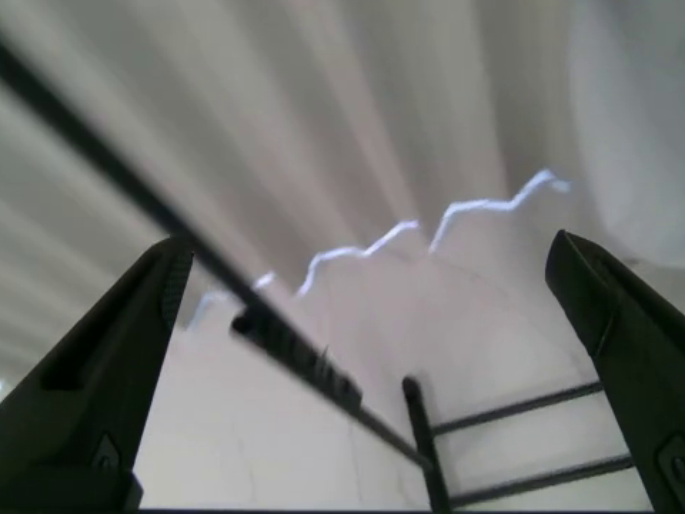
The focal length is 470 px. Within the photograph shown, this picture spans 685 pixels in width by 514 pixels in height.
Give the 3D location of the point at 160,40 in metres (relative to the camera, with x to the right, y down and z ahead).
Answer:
(-0.333, -0.397, 0.834)

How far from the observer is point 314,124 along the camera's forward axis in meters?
1.031

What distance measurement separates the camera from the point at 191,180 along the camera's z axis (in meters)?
1.019

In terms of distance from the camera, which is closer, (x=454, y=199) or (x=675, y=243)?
(x=675, y=243)

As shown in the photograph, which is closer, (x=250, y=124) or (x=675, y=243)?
(x=675, y=243)

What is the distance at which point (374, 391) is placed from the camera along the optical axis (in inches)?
44.22

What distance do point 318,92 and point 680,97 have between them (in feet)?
2.341

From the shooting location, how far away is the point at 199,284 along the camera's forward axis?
141.9cm

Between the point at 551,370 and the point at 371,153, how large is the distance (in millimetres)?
639

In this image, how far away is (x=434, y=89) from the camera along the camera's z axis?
0.989 meters

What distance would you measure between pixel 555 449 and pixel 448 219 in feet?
2.146

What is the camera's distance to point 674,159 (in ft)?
1.342

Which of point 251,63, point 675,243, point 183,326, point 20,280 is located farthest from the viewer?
point 183,326

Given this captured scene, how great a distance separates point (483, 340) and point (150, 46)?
36.95 inches

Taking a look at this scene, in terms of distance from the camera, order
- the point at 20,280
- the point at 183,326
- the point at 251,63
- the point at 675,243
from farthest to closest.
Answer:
1. the point at 183,326
2. the point at 20,280
3. the point at 251,63
4. the point at 675,243

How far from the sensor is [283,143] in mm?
1059

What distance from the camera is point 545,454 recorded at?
0.914 m

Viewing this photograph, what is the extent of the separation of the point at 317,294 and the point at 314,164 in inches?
16.16

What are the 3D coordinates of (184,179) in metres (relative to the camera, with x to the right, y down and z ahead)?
(-0.347, -0.172, 1.011)

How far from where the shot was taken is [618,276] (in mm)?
132

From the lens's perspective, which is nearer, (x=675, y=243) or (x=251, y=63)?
(x=675, y=243)

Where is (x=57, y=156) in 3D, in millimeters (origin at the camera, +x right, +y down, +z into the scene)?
(-573, -203, 911)

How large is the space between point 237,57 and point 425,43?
36.9cm
